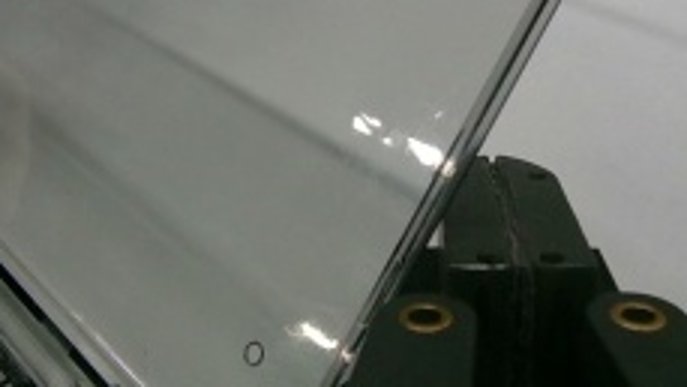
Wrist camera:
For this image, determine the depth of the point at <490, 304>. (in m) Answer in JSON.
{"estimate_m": 0.07}
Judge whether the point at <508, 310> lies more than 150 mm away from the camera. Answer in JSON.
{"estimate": false}
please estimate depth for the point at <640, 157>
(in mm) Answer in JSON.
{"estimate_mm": 167}
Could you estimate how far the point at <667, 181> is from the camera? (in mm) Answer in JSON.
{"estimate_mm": 160}
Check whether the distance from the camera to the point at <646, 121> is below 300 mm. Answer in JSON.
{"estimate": true}
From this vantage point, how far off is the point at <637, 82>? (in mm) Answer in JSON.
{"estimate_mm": 188}
